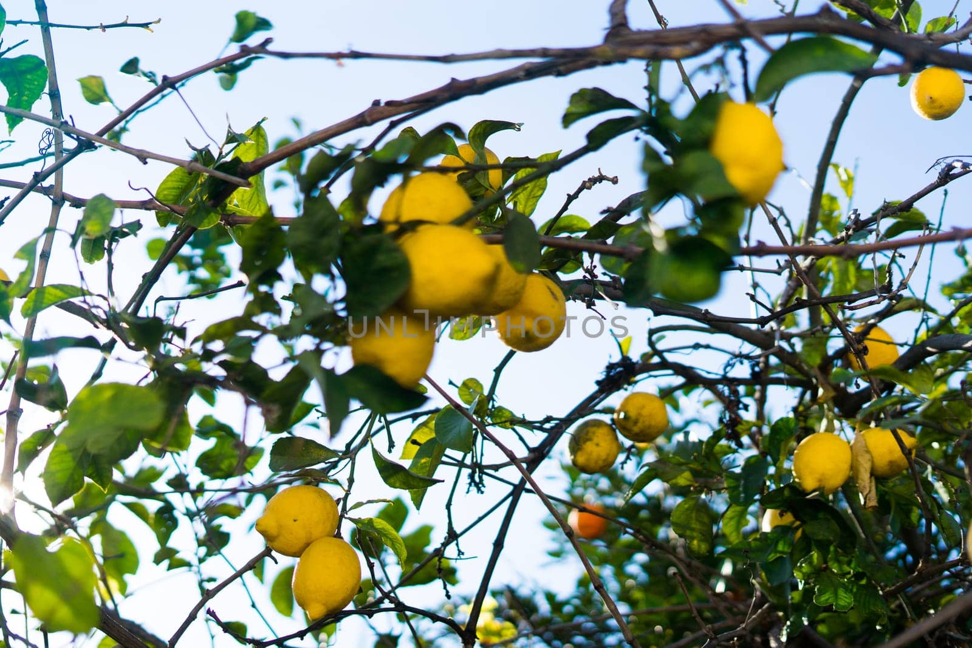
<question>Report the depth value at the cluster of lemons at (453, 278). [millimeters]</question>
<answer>952</answer>
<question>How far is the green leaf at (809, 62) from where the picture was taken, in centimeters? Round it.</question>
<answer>92</answer>
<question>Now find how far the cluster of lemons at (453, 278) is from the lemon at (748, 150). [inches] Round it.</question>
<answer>9</answer>
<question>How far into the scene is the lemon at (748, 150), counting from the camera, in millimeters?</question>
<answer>929</answer>
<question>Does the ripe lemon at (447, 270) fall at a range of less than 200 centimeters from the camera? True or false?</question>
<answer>true</answer>
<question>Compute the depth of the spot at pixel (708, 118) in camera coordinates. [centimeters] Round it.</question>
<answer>97</answer>
